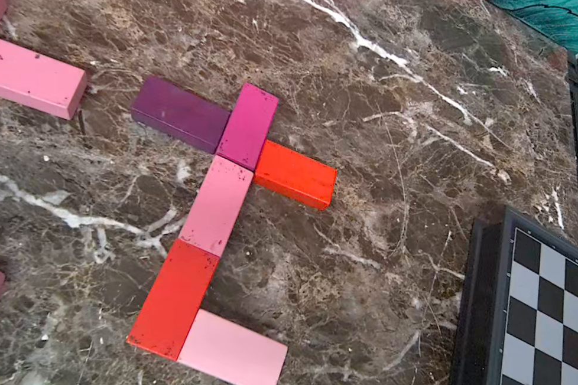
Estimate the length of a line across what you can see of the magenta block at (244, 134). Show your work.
Physical size ≈ 5.9 cm
Edges: (234, 162), (261, 90)
Size in the image = √((261 − 234)² + (162 − 90)²) = 77 px
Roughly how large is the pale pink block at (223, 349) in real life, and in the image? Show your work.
Physical size ≈ 6.0 cm
Edges: (188, 334), (279, 374)
Size in the image = √((279 − 188)² + (374 − 334)²) = 99 px
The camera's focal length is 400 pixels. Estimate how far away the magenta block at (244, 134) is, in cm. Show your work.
Distance from the camera = focal length × physical size / size in the image = 400 × 5.9 / 77 = 30.6 cm
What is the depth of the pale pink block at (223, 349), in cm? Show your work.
Distance from the camera = focal length × physical size / size in the image = 400 × 6.0 / 99 = 24.2 cm
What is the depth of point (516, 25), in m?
0.50
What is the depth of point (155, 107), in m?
0.27
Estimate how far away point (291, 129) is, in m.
0.32
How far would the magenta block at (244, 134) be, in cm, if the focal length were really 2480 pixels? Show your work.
Distance from the camera = focal length × physical size / size in the image = 2480 × 5.9 / 77 = 190.0 cm
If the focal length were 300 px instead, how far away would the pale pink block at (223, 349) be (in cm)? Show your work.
Distance from the camera = focal length × physical size / size in the image = 300 × 6.0 / 99 = 18.2 cm
